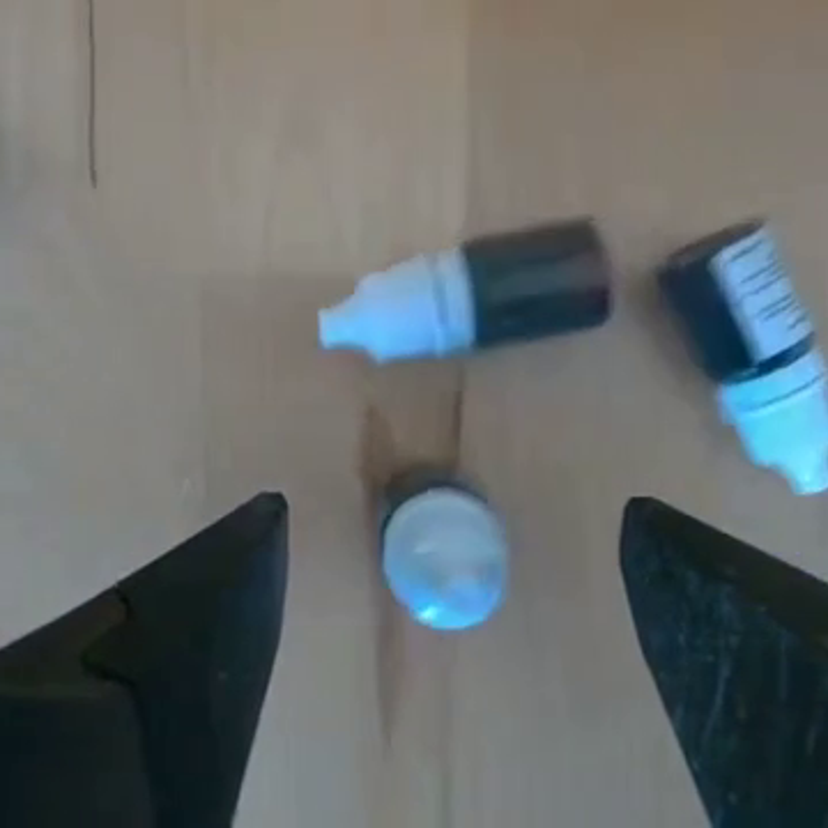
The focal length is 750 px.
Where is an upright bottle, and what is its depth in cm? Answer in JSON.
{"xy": [445, 553], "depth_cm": 10.1}
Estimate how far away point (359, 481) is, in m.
0.139
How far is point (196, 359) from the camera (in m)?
0.136
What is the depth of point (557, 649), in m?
0.143
